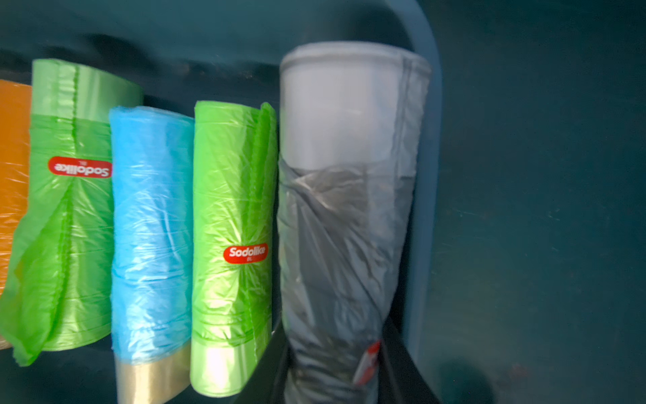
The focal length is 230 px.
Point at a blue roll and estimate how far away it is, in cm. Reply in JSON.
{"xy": [153, 133], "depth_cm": 11.2}
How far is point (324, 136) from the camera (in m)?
0.067
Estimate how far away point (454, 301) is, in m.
0.151
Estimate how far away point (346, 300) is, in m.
0.067
